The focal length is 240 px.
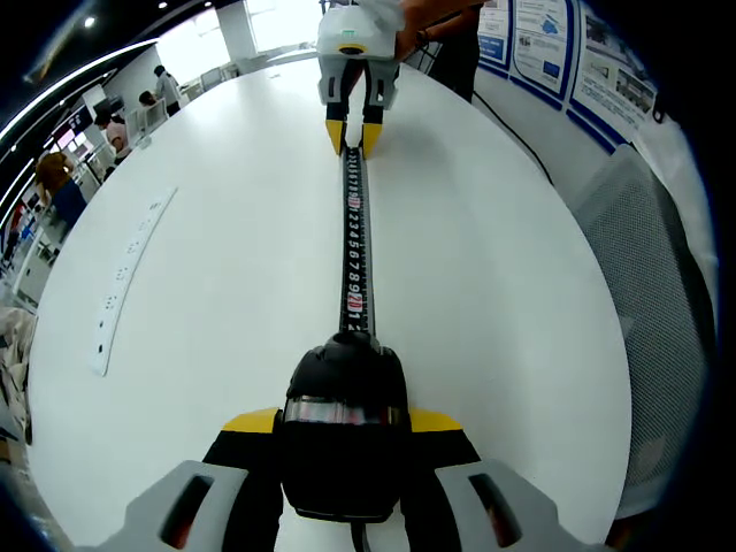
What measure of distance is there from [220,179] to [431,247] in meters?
0.293

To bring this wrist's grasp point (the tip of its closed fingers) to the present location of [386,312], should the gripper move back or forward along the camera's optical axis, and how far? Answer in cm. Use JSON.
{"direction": "forward", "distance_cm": 5.7}

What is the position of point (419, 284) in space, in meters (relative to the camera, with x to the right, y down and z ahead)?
(0.051, -0.006, 0.181)

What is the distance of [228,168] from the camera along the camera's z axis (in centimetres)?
29.4

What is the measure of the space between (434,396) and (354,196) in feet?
0.623

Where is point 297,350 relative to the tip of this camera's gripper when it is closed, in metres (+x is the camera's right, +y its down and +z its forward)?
(-0.042, -0.018, 0.048)

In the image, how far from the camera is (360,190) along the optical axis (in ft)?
0.760

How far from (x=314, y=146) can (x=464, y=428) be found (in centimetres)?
36.0

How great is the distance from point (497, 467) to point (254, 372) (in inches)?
6.13

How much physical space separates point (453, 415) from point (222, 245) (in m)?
0.247

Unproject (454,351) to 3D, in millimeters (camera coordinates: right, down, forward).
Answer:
(71, 41, 155)

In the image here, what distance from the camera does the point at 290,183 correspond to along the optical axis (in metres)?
0.254

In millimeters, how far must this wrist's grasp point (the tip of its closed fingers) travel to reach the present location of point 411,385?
46

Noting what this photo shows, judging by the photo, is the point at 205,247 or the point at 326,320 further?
the point at 205,247

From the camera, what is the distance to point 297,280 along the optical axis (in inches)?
7.48

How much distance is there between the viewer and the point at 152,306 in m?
0.189

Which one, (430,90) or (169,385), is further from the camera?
(430,90)

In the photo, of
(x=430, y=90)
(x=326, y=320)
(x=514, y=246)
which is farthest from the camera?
(x=430, y=90)

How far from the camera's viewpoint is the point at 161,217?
0.260m

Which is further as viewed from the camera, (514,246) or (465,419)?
(514,246)

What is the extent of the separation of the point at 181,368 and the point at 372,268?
7.07 inches

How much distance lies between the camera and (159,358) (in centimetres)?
16.3

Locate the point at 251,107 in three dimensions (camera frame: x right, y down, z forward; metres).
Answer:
(-0.267, -0.487, 0.465)

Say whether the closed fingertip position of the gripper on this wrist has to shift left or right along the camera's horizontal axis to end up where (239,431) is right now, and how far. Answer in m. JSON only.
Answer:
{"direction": "left", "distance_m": 0.047}

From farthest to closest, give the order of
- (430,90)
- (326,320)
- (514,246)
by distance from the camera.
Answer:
(430,90)
(514,246)
(326,320)

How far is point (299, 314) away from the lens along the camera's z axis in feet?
0.577

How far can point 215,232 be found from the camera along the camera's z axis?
22.7cm
